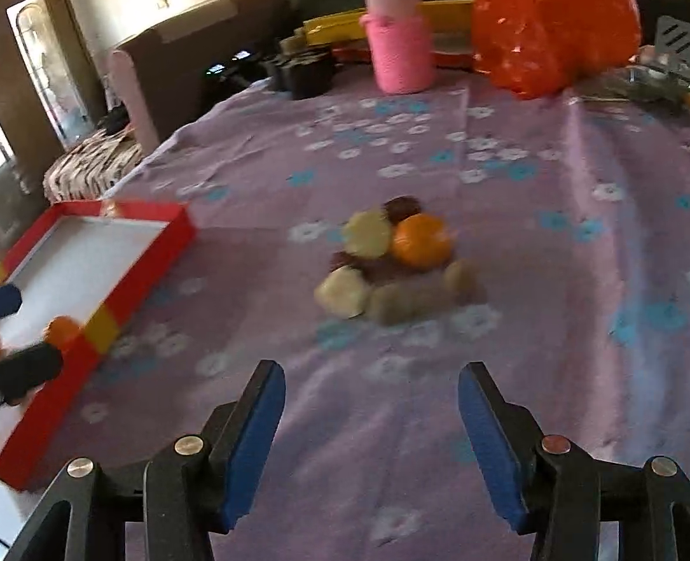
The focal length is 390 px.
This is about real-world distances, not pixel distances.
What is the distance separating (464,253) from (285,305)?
0.389ft

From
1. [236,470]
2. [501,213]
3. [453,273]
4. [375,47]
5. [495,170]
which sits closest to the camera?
[236,470]

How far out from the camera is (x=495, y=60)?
389 mm

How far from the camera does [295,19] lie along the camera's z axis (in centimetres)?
156.7

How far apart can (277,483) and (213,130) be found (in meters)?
0.46

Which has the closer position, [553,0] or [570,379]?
[570,379]

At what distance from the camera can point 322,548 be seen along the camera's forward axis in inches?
5.47

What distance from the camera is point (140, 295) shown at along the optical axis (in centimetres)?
26.6

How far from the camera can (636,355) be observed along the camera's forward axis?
15.6cm

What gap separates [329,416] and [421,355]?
0.188 feet

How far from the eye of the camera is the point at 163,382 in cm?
21.9

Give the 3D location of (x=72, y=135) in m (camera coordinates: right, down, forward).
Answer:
(-2.357, -1.197, 2.578)

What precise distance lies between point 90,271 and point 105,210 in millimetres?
71

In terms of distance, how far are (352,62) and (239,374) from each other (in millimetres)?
582

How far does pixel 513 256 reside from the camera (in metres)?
0.23

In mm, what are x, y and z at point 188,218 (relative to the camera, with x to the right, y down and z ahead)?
(-131, -50, 306)

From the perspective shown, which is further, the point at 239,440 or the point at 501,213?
the point at 501,213

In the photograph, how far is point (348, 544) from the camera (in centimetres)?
13.8

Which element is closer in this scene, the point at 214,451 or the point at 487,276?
the point at 214,451

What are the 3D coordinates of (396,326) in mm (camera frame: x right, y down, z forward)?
(28, 26, 214)

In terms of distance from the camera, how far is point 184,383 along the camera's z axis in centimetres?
21.6

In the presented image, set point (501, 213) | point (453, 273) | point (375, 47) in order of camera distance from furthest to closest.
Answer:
point (375, 47) → point (501, 213) → point (453, 273)

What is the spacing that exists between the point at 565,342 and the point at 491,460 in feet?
0.43
